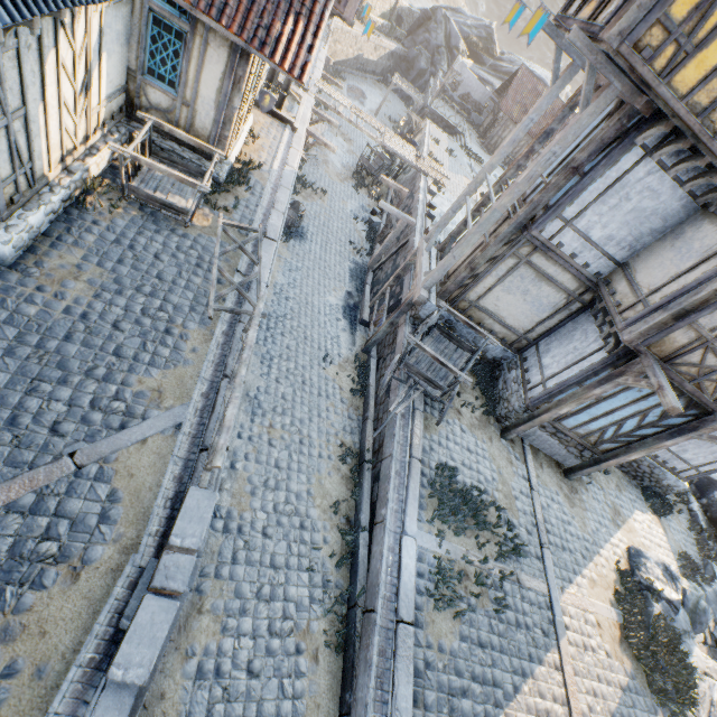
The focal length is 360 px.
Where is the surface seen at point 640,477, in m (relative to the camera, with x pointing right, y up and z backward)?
(10.14, -4.29, -12.90)

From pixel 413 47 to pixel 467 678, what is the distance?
53.0 metres

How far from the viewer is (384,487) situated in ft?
24.5

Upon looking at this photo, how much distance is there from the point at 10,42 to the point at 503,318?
1103cm

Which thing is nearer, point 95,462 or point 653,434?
point 95,462

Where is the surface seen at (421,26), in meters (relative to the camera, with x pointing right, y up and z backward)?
(7.26, 38.10, -41.12)

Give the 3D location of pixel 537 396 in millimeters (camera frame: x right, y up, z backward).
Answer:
(4879, -1025, -9789)

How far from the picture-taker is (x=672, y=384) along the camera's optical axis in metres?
8.37

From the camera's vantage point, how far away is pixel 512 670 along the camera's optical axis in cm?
661

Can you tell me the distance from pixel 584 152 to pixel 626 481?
11.2m

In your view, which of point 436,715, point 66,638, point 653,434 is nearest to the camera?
point 66,638

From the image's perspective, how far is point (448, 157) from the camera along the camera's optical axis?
24578mm

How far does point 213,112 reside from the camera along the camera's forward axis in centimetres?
878

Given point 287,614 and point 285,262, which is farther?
point 285,262

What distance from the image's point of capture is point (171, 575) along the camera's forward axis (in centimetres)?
439

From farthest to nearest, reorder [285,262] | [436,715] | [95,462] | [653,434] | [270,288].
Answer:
1. [285,262]
2. [270,288]
3. [653,434]
4. [436,715]
5. [95,462]

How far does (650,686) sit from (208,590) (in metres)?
9.88

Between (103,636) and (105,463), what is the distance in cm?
208

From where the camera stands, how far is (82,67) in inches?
255

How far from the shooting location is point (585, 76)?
6.75 m

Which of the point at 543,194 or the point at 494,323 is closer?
the point at 543,194

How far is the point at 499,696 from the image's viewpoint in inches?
245

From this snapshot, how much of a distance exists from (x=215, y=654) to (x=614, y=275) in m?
11.3
